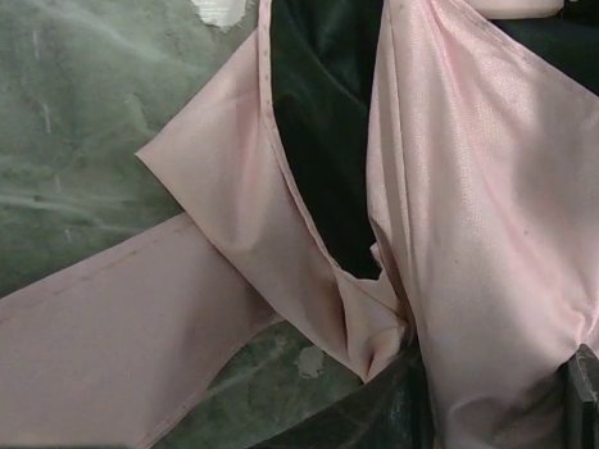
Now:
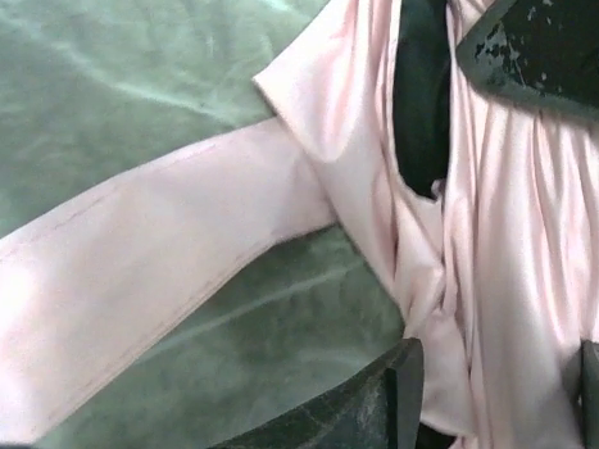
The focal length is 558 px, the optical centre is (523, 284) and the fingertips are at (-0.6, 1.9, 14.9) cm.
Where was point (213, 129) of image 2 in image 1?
[58, 228]
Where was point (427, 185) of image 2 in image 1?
[367, 257]
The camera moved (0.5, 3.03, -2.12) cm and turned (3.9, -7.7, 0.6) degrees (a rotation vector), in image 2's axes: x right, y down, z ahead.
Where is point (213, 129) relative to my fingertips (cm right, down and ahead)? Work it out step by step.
Match in image 1: (58, 228)
Lens distortion: small
Without the rotation = (58, 228) rotated by (-3.9, 7.7, -0.6) degrees = (174, 274)
Parallax in y = 274 - 129 = 145 px
Pixels from centre = 274 - 284 = -10 px
Depth = (focal length * move down - pixels from centre * move ahead) / parallax = (558 * 3.03 - (-10) * (-2.12)) / 145 = (1690.74 - 21.2) / 145 = 1669.54 / 145 = 11.5 cm
Right of the camera = (x - centre x) * depth / focal length = (213 - 523) * 11.5 / 558 = -6.4 cm
Down from the camera = (y - centre y) * depth / focal length = (129 - 284) * 11.5 / 558 = -3.2 cm
Offset = (right, down, depth) - fingertips = (-6.4, -3.2, 11.5) - (-0.6, 1.9, 14.9) = (-5.8, -5.1, -3.4) cm
Would the fingertips close on that exact spot? no
